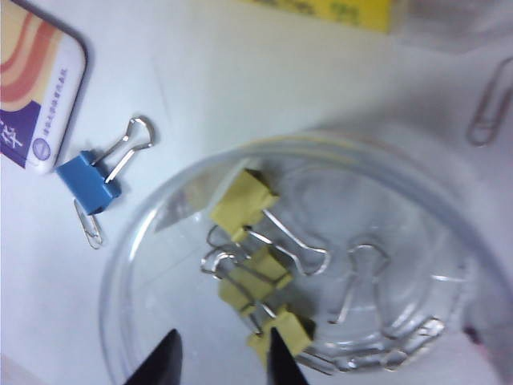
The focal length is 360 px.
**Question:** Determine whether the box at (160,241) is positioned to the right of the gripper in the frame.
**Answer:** No

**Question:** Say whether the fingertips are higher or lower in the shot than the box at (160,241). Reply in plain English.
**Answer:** In the shot, the fingertips appear lower than the box at (160,241).

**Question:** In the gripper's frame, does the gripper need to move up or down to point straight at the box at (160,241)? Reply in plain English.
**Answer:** Go down.

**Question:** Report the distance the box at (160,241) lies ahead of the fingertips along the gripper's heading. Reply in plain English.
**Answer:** That'd be 68 millimeters.

